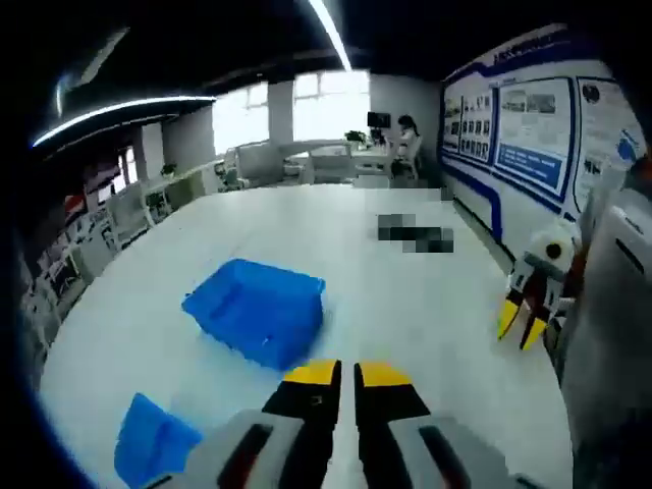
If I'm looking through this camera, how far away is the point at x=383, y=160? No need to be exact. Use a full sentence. The distance from the camera to the point at x=383, y=160 is 2.0 m.
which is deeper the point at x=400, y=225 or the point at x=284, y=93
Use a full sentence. Between the point at x=400, y=225 and the point at x=284, y=93, the greater distance from the camera belongs to the point at x=284, y=93.
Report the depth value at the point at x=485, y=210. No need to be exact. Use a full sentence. In camera coordinates, the point at x=485, y=210 has a depth of 2.3 m.
